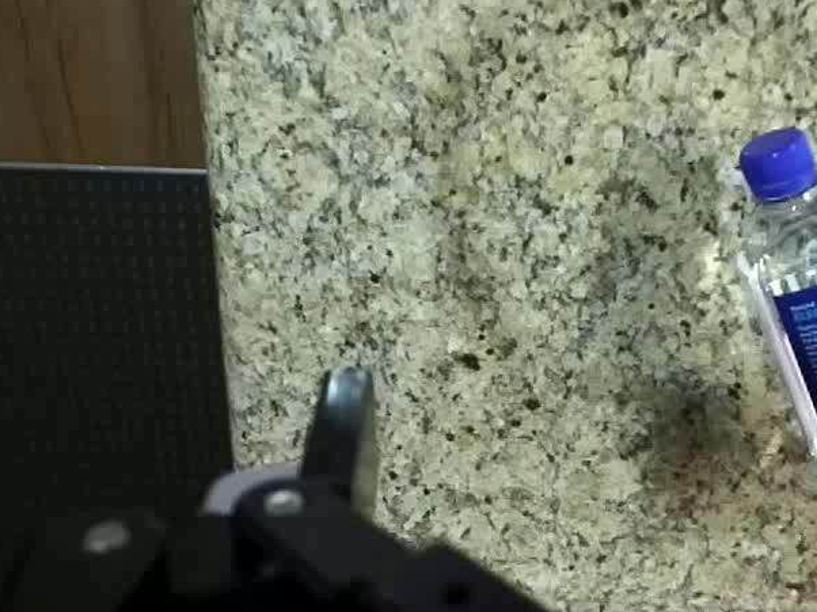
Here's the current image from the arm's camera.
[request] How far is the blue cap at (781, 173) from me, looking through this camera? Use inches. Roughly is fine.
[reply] Roughly 17 inches from the viewpoint.
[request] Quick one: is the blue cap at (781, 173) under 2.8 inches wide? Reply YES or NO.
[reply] YES.
